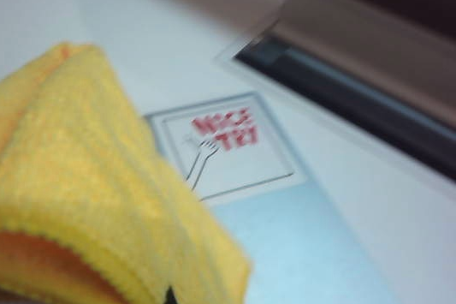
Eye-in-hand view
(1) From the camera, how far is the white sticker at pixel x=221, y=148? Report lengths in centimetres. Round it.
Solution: 29 centimetres
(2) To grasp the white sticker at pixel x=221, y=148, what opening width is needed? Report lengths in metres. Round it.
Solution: 0.09 metres
